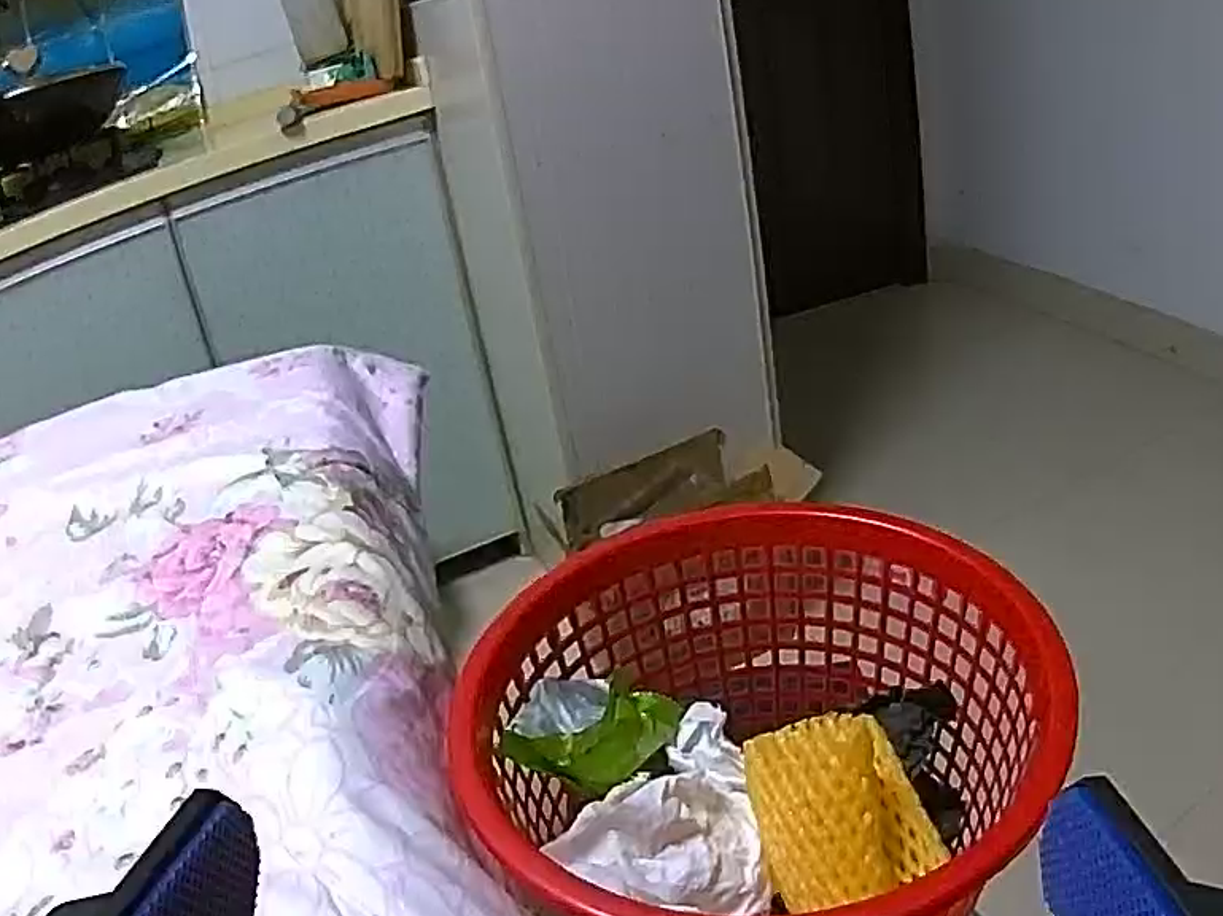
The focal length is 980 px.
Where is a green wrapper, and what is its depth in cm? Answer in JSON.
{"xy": [597, 733], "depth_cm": 33.0}
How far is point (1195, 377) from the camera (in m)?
1.81
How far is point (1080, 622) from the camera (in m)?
1.26
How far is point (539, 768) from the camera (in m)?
0.34
